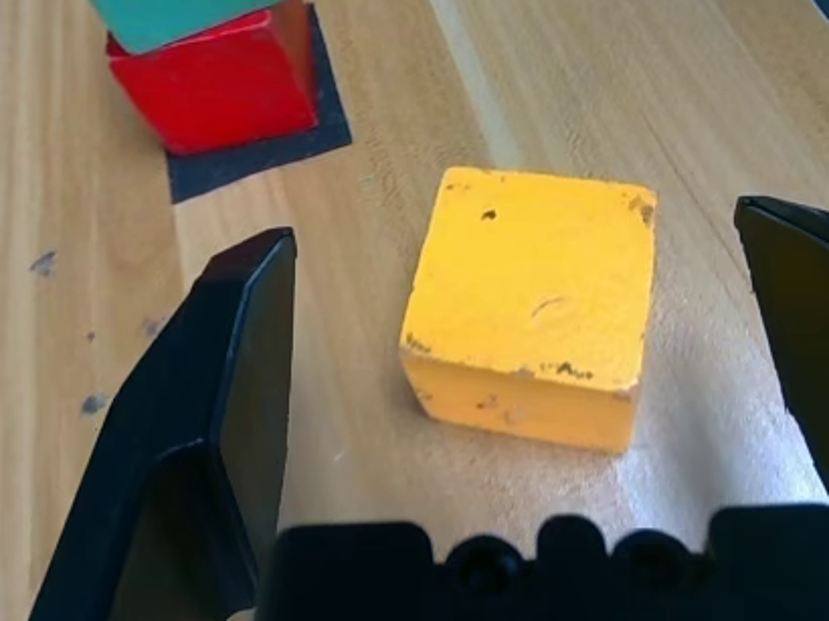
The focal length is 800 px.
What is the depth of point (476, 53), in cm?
20.7
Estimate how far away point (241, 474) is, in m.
0.08
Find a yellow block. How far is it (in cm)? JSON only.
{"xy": [526, 296], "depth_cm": 13.6}
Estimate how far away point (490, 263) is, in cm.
14.0
